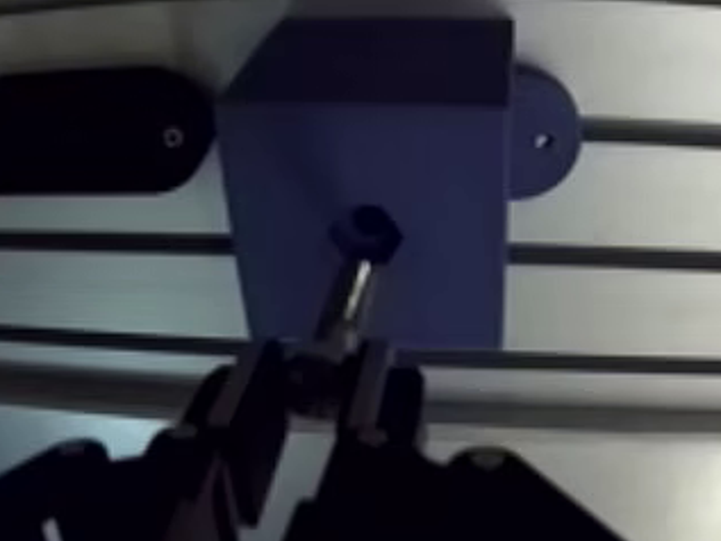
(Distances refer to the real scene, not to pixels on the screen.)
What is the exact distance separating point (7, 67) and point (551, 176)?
0.657 feet

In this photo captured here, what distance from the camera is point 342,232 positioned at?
9.26 inches

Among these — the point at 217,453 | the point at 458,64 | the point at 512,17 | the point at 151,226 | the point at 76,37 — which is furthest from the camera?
the point at 151,226

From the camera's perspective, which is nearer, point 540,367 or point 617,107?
point 617,107

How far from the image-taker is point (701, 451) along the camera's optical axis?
336mm

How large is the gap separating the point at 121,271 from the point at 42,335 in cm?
6.5

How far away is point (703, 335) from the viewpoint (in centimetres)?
31.4

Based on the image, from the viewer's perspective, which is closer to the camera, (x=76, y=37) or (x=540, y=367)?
(x=76, y=37)

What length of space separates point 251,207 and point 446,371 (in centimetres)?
14.4

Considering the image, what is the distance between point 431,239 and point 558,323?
0.11 metres

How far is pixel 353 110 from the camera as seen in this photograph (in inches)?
8.35

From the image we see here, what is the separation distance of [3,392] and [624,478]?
0.28 m

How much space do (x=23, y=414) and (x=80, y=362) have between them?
0.04 metres

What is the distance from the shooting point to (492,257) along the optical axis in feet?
0.75

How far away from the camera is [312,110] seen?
21.4 centimetres

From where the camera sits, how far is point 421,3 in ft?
0.86

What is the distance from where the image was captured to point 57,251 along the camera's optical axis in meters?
0.34

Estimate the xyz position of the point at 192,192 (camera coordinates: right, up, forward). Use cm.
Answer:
(-6.2, 2.9, 31.7)

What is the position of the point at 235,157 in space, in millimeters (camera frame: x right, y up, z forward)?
(-33, 29, 224)

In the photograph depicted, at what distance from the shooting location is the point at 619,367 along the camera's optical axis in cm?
33.3

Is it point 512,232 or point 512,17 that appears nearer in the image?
point 512,17

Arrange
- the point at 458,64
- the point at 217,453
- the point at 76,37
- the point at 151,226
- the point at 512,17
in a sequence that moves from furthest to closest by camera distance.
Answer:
the point at 151,226 → the point at 76,37 → the point at 512,17 → the point at 458,64 → the point at 217,453

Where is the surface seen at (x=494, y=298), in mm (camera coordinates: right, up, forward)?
(36, -8, 235)
